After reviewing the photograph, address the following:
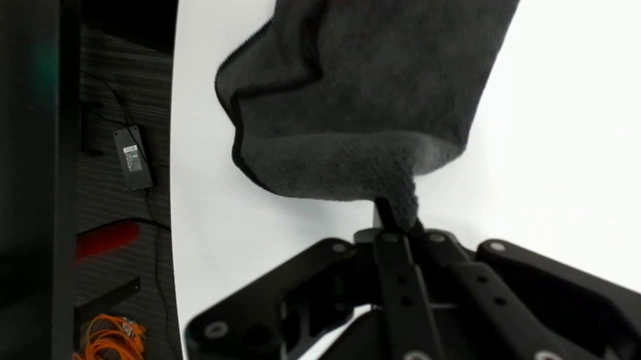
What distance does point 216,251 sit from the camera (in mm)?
309

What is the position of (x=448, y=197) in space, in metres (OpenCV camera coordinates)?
(0.089, 0.012, 0.262)

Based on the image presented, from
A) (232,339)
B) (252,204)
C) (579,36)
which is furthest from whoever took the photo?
(252,204)

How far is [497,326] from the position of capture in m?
0.078

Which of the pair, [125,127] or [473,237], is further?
[125,127]

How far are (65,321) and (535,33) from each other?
1.190 ft

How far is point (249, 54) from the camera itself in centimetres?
27.6

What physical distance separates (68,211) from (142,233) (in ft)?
3.814

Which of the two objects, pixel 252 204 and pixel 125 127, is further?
pixel 125 127

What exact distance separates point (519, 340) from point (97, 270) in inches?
61.50

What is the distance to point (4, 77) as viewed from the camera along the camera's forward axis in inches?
8.71

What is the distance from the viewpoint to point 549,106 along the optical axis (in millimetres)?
242

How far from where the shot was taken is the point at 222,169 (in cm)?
29.9

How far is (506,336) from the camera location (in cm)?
7.5

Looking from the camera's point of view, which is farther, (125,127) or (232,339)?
(125,127)

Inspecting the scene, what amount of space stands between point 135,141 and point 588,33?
124.5cm

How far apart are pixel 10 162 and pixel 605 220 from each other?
383mm

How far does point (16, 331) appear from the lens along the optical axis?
246mm

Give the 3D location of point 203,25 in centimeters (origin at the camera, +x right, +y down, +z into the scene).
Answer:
(-9.4, -12.2, 28.8)

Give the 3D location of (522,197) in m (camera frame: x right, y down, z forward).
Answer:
(0.136, 0.011, 0.252)

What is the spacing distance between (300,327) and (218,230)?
218 mm

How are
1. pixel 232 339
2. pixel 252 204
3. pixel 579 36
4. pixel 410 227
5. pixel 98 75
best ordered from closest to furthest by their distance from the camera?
1. pixel 232 339
2. pixel 410 227
3. pixel 579 36
4. pixel 252 204
5. pixel 98 75

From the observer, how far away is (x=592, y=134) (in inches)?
9.39
